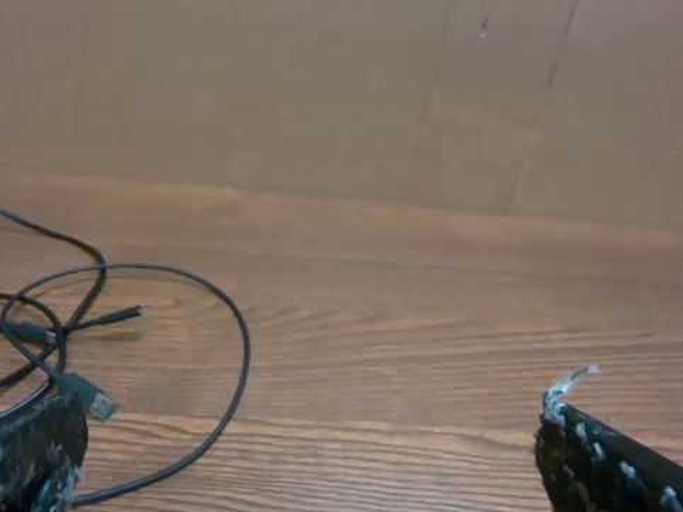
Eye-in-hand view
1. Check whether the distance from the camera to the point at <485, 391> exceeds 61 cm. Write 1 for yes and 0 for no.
0
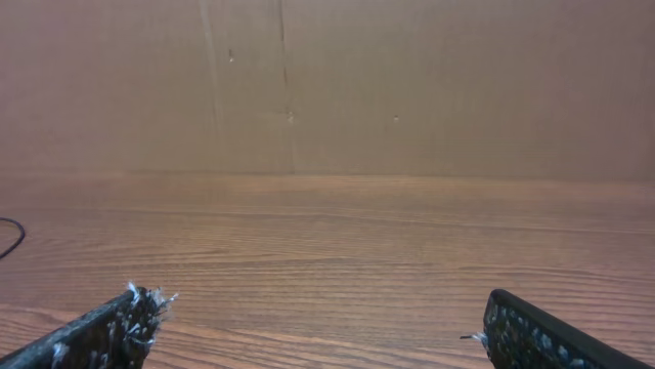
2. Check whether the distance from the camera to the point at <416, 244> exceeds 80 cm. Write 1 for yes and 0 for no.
0
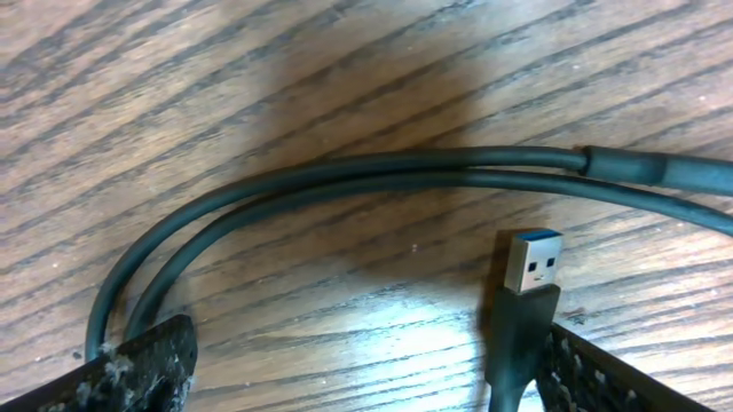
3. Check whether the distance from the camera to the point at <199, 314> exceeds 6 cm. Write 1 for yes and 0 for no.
1
